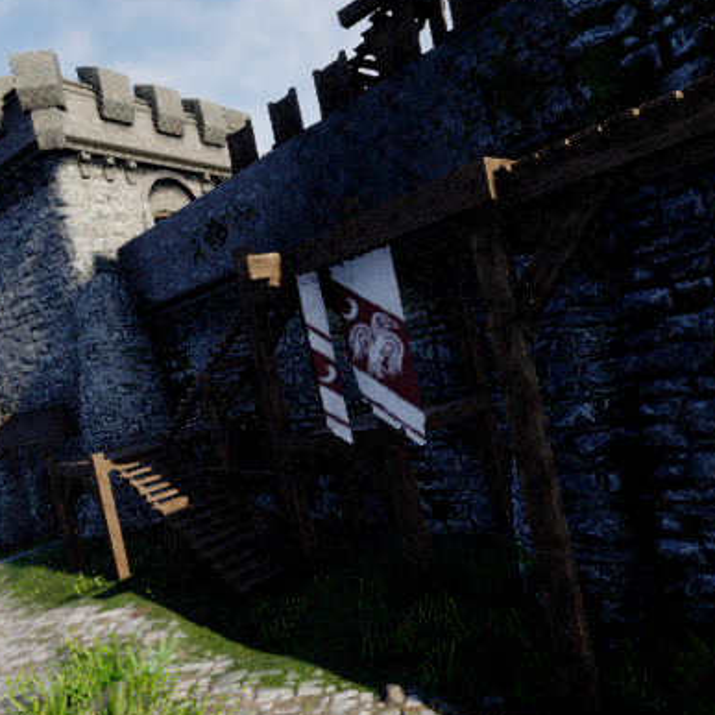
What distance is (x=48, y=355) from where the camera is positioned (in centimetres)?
2227

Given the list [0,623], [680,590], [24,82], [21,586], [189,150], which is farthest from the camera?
[189,150]

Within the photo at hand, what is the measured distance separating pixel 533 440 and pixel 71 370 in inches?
778

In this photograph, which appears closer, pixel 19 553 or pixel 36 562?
pixel 36 562

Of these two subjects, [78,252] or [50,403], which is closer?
[78,252]

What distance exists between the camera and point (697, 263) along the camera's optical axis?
723cm

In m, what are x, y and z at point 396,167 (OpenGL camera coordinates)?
(0.81, 4.16, -13.08)

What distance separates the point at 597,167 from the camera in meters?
5.51

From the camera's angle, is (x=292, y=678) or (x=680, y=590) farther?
(x=292, y=678)

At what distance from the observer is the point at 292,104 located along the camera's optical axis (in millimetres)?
16080

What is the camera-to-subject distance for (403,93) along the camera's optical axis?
12.7m

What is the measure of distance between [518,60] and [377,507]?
10723 mm

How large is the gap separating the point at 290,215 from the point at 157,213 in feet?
37.5

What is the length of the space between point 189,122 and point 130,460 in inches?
657

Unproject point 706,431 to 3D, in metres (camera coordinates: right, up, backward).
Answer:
(4.03, -0.86, -7.06)

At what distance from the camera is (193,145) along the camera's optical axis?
25.5 m

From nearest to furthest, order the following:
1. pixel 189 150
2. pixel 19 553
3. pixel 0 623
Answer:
pixel 0 623, pixel 19 553, pixel 189 150

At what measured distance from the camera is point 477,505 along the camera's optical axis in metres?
13.6

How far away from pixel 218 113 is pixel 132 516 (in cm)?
1779

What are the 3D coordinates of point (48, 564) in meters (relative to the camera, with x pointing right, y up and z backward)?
(-9.53, -6.37, -17.59)

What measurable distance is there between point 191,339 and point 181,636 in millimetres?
11638

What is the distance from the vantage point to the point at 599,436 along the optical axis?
7715 millimetres

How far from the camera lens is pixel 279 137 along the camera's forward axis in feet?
54.6
